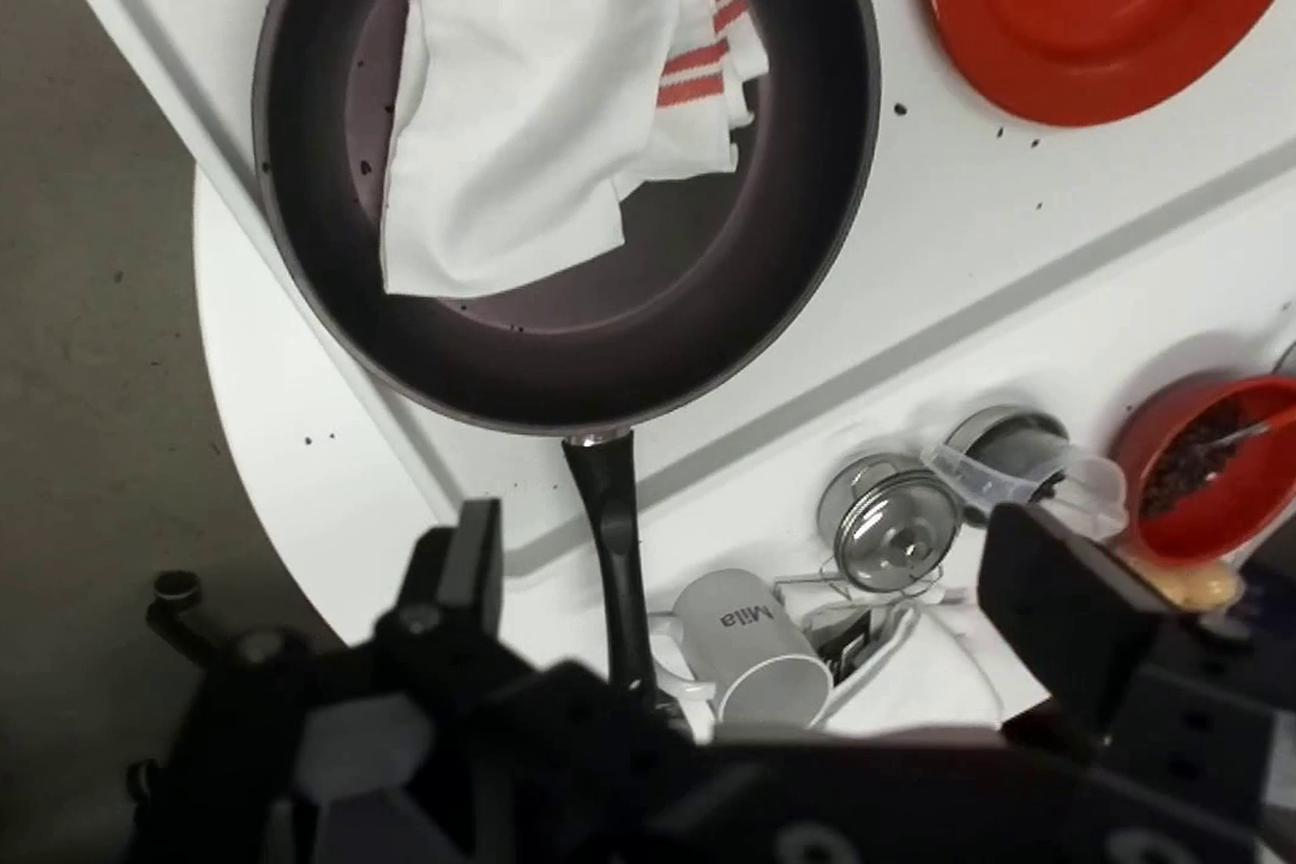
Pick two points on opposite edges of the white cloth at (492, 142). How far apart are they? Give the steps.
True size ≈ 12.1 cm
Edge pixels: (392, 132), (635, 157)
Size in pixels = √((635 − 392)² + (157 − 132)²) = 244 px
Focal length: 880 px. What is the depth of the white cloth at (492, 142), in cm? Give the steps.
Distance = focal length × true size / size in pixels = 880 × 12.1 / 244 = 43.6 cm
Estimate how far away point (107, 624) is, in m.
1.315
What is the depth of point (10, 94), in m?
1.010
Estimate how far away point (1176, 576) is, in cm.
71.0
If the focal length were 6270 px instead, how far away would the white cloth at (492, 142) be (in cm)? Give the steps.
Distance = focal length × true size / size in pixels = 6270 × 12.1 / 244 = 310.9 cm
